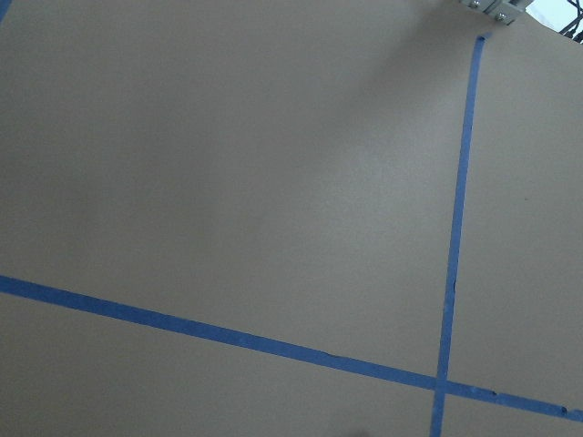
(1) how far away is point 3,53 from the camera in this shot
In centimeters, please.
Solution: 29.8
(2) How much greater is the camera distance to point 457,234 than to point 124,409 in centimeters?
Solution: 10.5
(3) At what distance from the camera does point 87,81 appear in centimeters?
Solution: 31.2
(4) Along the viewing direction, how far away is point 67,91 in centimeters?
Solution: 30.6
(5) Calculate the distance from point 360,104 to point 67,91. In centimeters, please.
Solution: 23.4
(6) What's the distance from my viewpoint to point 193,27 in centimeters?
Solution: 34.6
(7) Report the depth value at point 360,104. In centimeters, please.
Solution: 37.7
